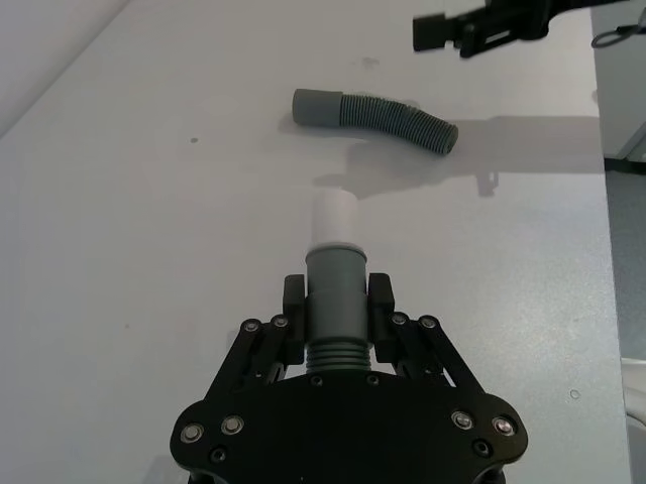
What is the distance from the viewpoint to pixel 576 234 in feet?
0.852

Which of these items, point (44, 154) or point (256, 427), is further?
point (44, 154)

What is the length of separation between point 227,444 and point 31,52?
0.383 m

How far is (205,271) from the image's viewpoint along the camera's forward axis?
250mm

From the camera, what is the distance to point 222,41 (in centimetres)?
35.8

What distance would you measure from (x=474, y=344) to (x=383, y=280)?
0.097m

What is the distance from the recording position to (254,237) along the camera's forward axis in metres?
0.261

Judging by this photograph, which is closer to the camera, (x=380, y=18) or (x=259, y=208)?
(x=259, y=208)

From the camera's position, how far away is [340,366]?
0.146 meters

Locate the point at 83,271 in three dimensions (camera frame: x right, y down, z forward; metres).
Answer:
(-0.151, 0.018, 0.249)

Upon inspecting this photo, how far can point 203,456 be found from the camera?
0.094 metres

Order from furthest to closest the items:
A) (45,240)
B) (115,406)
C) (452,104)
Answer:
(452,104), (45,240), (115,406)

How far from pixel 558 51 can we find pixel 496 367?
29.0 centimetres

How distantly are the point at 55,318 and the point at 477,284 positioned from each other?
0.256m

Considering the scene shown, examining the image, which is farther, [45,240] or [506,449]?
[45,240]

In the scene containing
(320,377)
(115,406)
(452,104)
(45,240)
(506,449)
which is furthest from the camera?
(452,104)

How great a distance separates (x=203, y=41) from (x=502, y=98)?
0.265m

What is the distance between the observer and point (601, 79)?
3.457 ft

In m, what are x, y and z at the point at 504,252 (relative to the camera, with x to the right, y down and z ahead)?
(0.117, 0.006, 0.254)

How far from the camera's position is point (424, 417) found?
103 mm

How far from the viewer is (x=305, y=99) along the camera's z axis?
0.289 metres

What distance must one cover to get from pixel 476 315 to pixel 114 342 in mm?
213

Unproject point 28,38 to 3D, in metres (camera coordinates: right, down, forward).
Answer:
(-0.243, -0.169, 0.326)
